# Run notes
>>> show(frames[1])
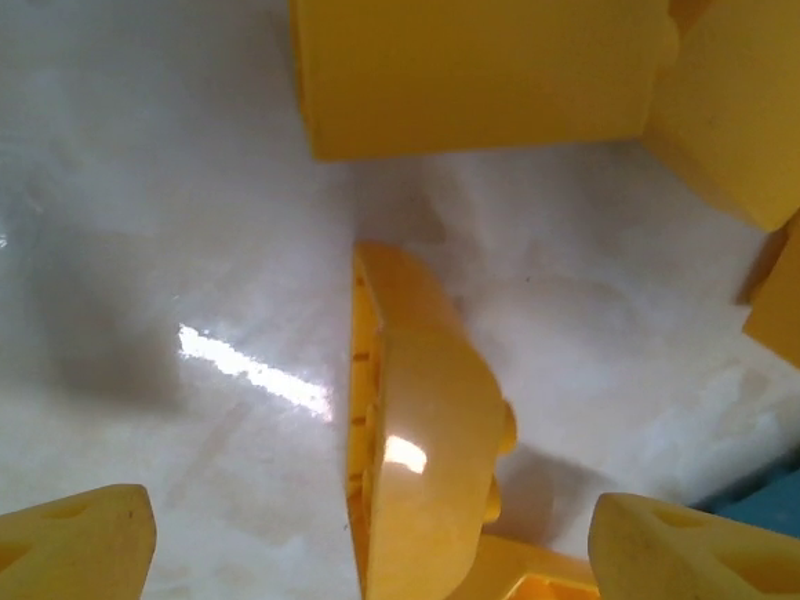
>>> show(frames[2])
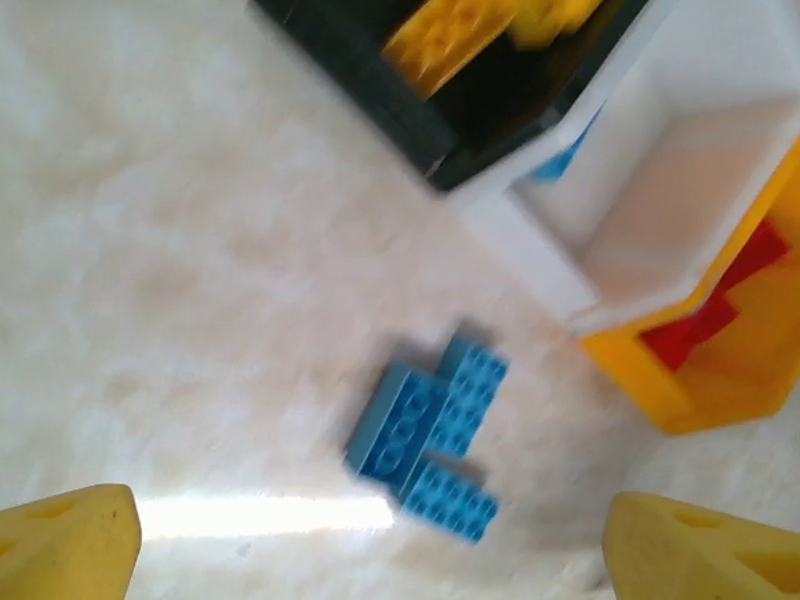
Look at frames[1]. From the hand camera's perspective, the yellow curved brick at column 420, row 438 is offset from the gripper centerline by 2.2 cm up.
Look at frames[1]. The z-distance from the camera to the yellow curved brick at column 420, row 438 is 7.8 cm.
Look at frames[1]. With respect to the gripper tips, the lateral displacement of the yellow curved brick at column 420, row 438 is 0.7 cm right.
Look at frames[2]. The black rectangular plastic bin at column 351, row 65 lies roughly 18.8 cm from the fingertips.
